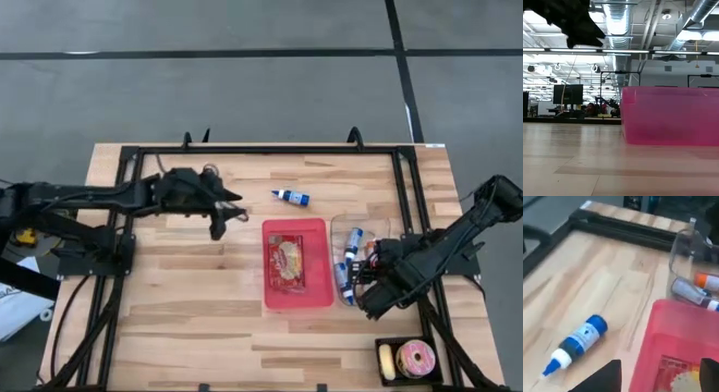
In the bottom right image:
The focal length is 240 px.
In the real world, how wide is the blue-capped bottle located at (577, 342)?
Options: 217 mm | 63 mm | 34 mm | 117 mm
34 mm

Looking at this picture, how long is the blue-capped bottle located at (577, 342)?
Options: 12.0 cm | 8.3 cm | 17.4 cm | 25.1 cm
12.0 cm

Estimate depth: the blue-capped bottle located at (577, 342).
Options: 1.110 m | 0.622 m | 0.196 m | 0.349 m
0.349 m

